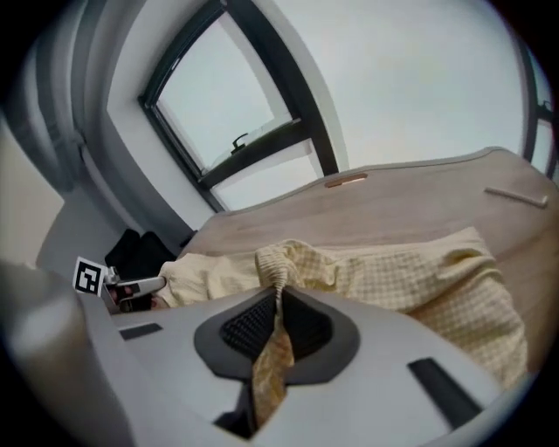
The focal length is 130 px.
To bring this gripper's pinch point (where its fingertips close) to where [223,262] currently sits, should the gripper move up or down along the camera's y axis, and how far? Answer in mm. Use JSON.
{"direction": "down", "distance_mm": 49}

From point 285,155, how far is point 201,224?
788 mm

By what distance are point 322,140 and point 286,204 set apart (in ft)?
1.205

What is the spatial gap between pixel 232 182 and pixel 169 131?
0.627m

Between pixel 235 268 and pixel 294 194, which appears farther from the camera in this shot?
pixel 294 194

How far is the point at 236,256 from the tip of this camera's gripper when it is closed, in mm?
230

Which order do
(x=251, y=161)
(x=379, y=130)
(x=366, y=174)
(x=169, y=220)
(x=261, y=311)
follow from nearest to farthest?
(x=261, y=311) < (x=366, y=174) < (x=379, y=130) < (x=251, y=161) < (x=169, y=220)

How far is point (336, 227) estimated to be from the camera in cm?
23.5

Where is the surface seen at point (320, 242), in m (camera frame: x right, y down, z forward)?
(0.074, 0.039, 0.229)

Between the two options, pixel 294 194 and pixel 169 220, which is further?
pixel 169 220

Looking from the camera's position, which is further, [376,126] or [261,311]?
[376,126]

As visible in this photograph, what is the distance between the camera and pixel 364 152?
561 mm

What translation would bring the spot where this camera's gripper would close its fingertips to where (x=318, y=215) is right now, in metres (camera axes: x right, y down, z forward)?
(0.095, -0.066, 0.179)

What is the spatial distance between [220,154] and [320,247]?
907 millimetres

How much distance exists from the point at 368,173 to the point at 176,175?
112.2 cm

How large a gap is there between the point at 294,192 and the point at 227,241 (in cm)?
26.5

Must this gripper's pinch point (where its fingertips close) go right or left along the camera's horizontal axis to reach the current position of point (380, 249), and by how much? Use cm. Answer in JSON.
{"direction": "right", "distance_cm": 15.1}

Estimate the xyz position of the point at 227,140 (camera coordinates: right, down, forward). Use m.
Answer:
(-0.324, -0.510, 0.723)

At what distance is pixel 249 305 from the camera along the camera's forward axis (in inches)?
2.89

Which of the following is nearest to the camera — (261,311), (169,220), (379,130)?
(261,311)

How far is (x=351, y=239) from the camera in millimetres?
200

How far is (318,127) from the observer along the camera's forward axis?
475 mm

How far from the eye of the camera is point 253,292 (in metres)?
0.094

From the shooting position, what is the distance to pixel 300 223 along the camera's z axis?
29.3 centimetres

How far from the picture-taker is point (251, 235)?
0.352m

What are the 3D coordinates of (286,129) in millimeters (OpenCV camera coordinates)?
(37, -425, 539)

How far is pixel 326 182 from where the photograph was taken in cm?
37.1
